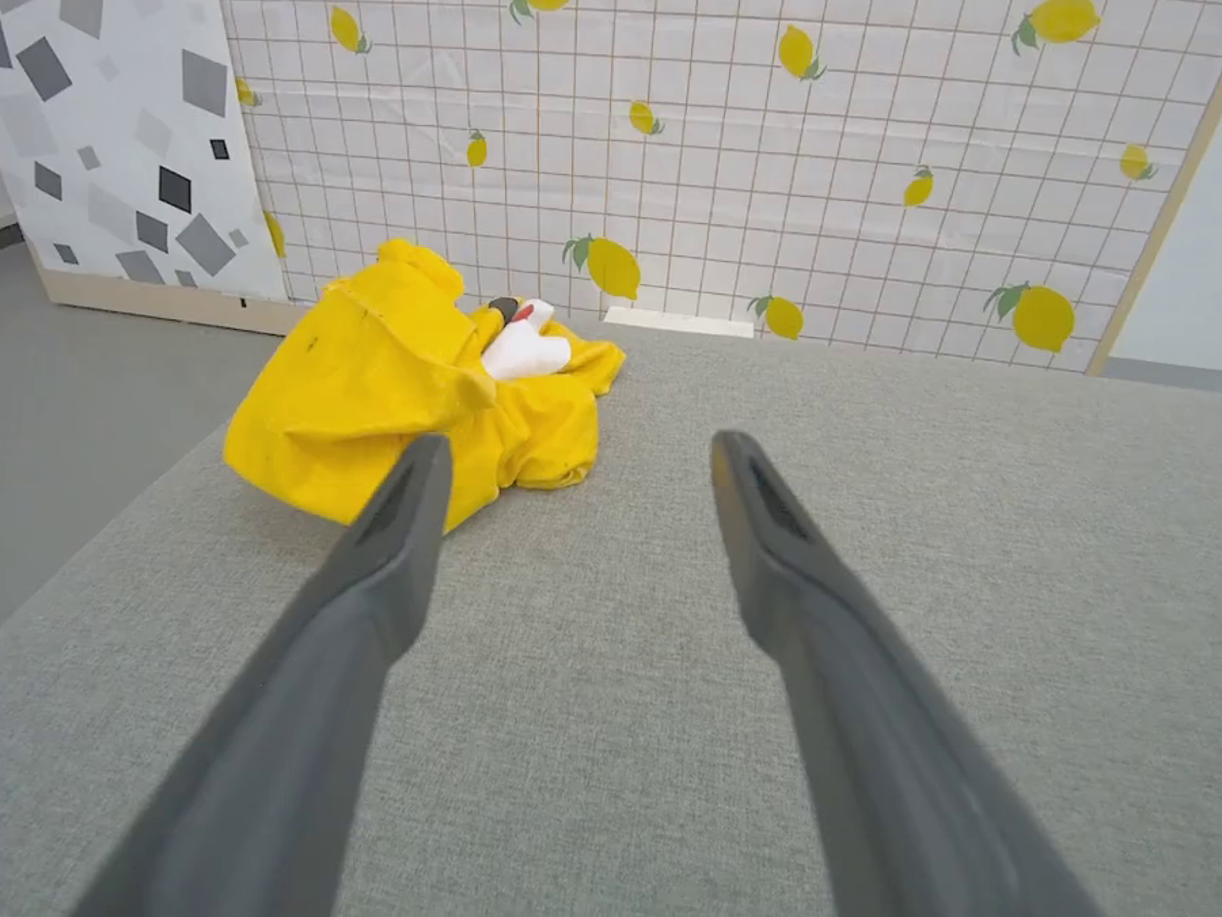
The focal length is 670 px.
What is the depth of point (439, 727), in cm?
23.6
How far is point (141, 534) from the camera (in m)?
0.33
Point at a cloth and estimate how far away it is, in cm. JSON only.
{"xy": [375, 379], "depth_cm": 28.6}
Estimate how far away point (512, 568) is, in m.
0.29
